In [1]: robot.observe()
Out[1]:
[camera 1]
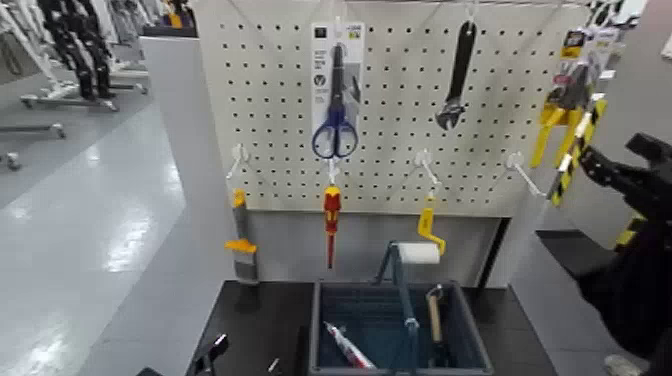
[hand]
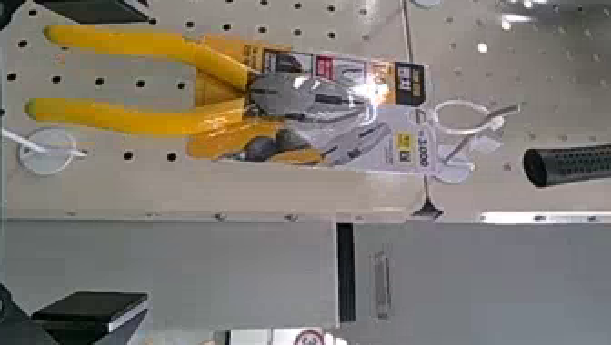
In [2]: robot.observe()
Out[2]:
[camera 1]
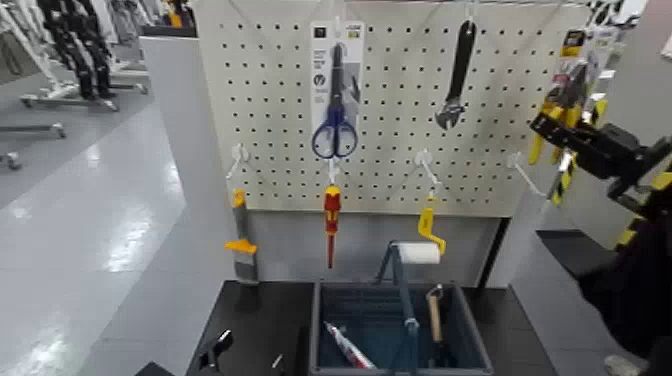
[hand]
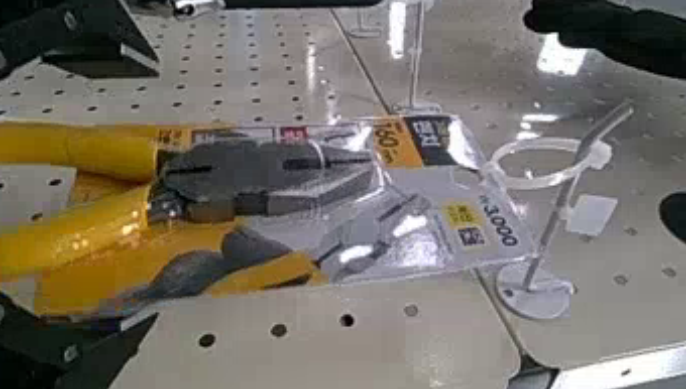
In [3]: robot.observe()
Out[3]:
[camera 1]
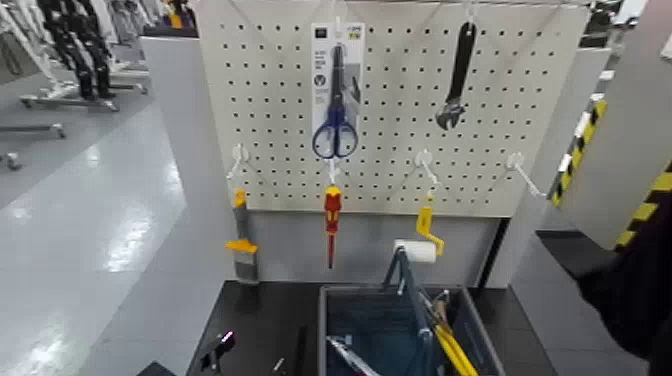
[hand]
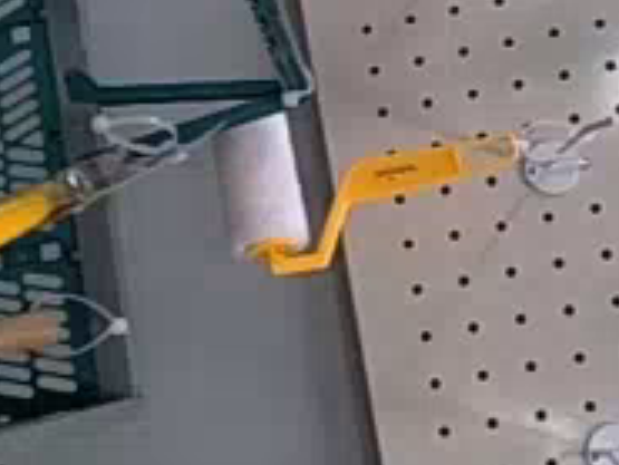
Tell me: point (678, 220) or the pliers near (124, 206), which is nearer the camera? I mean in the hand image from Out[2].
The pliers near (124, 206).
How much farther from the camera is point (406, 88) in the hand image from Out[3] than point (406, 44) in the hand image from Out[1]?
0.133 meters.
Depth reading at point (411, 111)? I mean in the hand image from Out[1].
0.222 meters.
